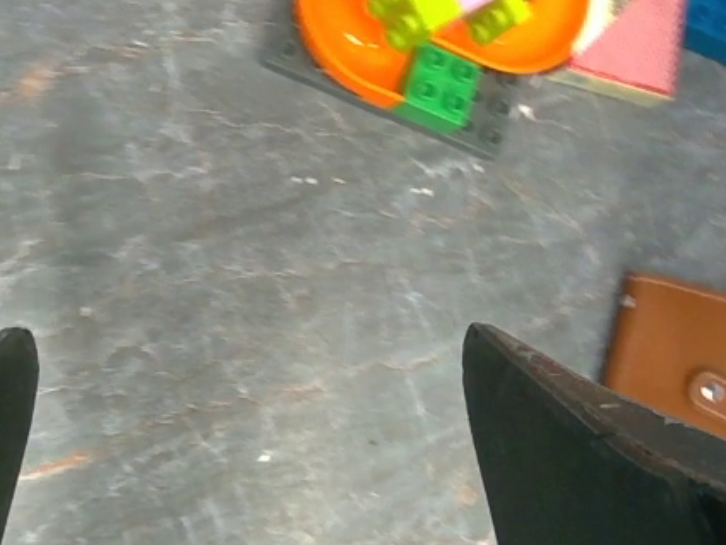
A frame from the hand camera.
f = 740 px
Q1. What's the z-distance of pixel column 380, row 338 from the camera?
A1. About 14.5in

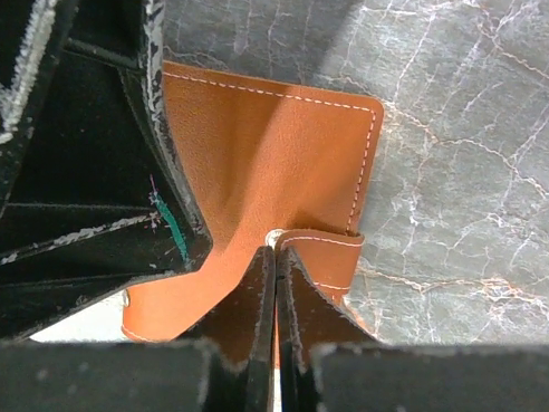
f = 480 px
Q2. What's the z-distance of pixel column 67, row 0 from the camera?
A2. About 2.5in

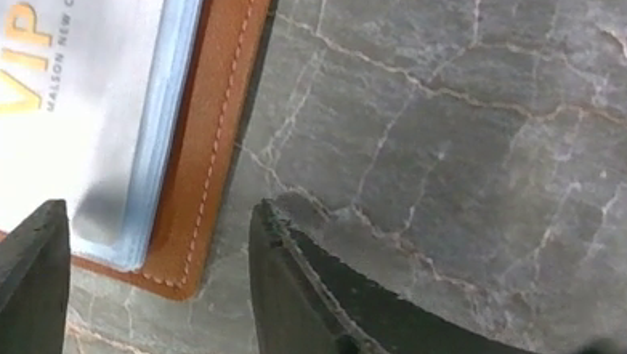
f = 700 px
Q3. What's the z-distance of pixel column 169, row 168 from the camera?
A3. About 6.1in

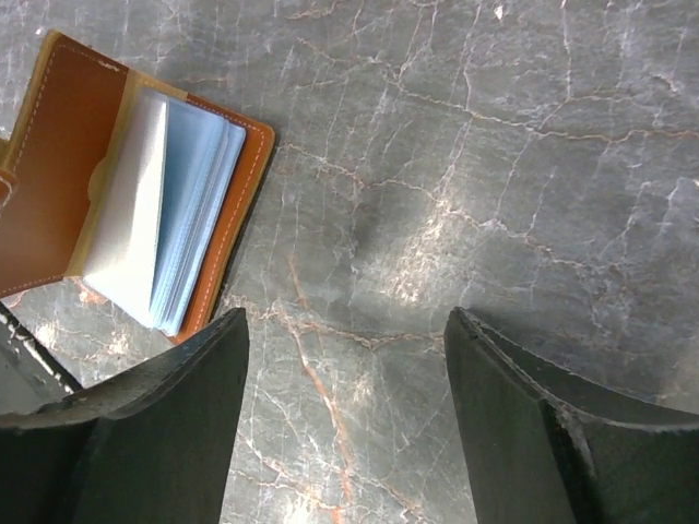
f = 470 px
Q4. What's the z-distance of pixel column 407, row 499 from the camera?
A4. About 6.3in

